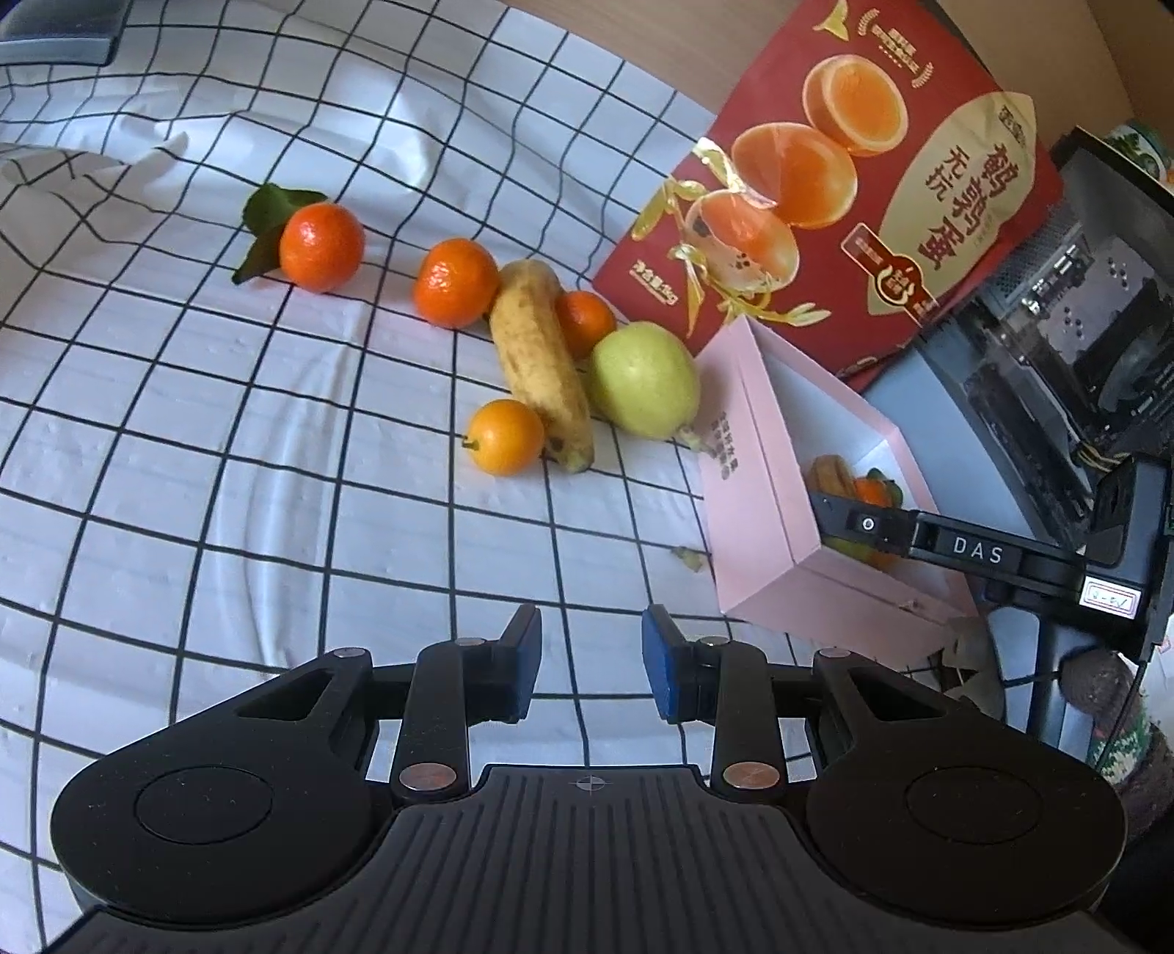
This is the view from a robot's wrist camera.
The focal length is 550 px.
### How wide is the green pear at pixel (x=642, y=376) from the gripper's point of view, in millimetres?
Somewhere near 58 mm.

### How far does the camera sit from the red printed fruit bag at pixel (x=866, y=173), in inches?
Its depth is about 11.5 in.

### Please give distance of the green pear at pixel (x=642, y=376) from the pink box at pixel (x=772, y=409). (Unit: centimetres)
The distance is about 7.5 cm.

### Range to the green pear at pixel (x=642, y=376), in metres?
0.279 m or so.

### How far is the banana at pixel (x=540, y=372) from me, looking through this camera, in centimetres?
The depth is 25.4 cm.

